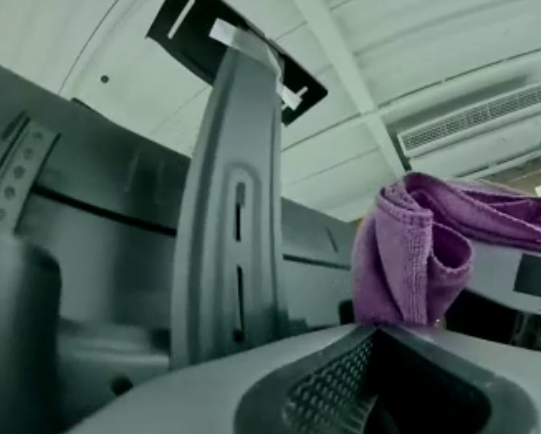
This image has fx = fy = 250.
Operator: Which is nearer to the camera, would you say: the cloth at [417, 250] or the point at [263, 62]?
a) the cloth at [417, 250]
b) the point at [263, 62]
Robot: a
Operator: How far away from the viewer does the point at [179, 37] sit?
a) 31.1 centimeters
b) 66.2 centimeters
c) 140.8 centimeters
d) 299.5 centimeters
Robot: a
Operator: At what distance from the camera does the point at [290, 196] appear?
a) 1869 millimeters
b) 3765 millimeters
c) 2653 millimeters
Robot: c
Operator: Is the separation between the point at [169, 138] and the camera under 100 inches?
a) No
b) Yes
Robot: b
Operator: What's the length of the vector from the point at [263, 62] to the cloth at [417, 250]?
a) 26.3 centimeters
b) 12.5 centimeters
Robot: a
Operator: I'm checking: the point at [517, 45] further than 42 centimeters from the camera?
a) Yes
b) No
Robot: a
